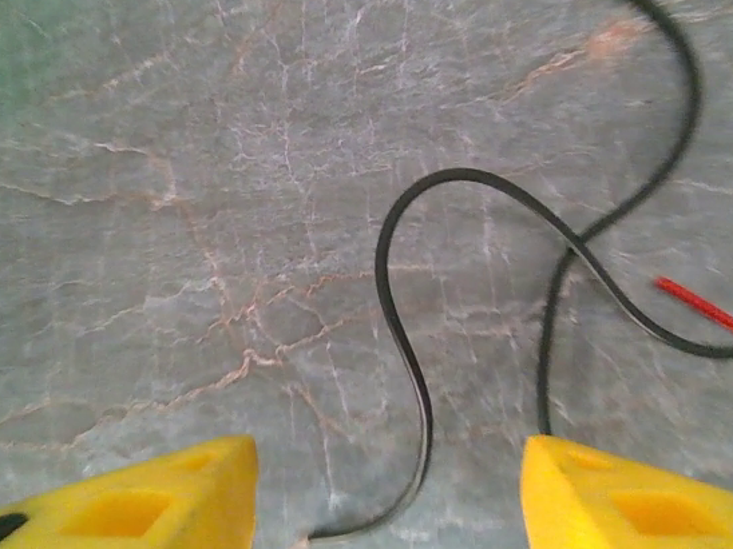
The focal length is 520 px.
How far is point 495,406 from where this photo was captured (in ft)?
0.503

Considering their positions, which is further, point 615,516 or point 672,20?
point 672,20

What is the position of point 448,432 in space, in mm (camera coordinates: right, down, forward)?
(25, 47, 157)

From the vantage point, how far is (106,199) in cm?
20.1

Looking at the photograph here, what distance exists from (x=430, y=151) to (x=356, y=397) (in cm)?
8.1

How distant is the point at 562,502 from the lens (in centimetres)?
7.3

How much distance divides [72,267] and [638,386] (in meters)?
0.201

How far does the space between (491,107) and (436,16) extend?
0.036 m

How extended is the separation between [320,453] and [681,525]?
11.9 cm

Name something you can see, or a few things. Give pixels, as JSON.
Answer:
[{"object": "thin red cable", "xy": [725, 323]}, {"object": "thin black cable", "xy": [404, 335]}]

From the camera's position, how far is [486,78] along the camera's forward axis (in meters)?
0.159

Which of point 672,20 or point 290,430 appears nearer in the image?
point 672,20

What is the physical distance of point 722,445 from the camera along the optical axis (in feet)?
0.442

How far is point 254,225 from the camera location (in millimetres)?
181

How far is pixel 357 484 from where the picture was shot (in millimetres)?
165

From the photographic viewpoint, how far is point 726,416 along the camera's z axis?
135mm

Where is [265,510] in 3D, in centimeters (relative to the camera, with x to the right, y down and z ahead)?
(-3.3, 7.8, 17.4)

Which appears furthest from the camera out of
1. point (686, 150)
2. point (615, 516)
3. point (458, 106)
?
point (458, 106)
